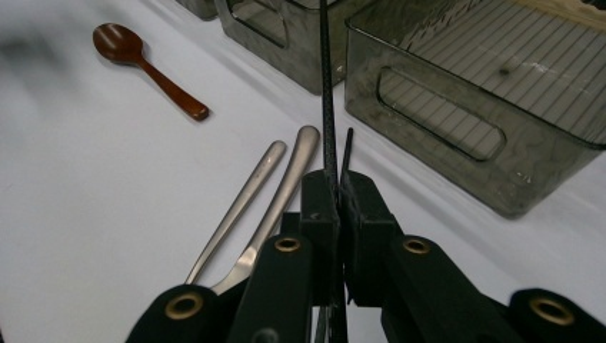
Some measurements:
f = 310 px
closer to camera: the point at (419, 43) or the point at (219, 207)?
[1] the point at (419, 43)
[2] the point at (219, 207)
2

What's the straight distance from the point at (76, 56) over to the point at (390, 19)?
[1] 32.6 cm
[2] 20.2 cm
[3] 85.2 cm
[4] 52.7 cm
1

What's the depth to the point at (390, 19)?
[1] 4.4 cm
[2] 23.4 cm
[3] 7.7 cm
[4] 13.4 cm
2

